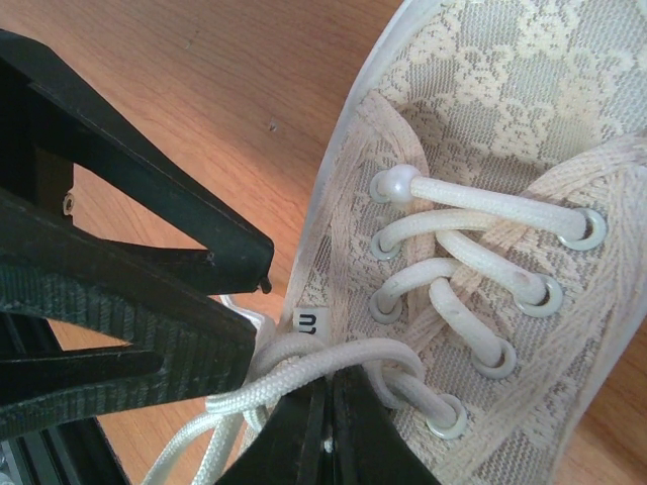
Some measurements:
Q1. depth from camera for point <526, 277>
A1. about 8.0 cm

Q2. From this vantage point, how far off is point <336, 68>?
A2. about 17.5 cm

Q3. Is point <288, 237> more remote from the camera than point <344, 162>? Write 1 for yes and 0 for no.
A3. 1

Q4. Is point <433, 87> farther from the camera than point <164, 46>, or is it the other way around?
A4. point <164, 46>

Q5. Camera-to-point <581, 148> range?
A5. about 9.0 cm

